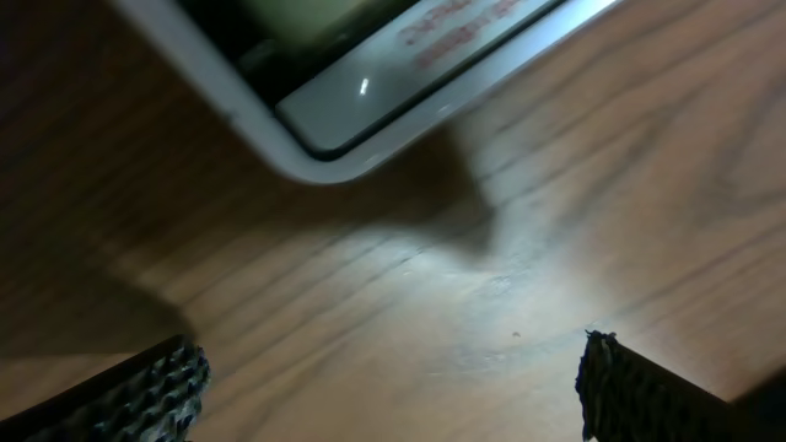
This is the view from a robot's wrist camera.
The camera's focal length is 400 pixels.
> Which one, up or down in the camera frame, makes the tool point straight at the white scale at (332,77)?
Up.
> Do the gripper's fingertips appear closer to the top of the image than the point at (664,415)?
Yes.
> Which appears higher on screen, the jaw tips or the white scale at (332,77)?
The white scale at (332,77).
